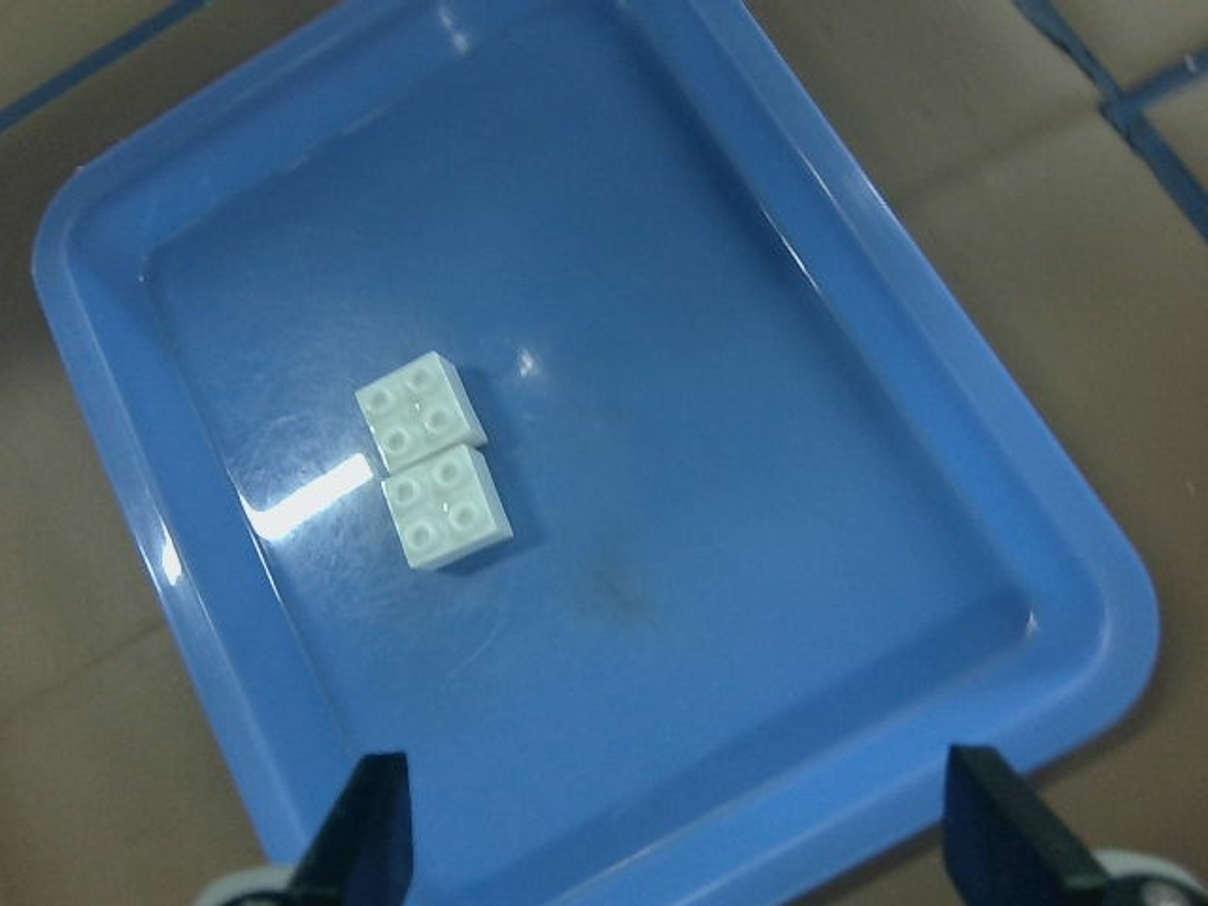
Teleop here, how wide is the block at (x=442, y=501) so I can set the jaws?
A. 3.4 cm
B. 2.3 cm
A
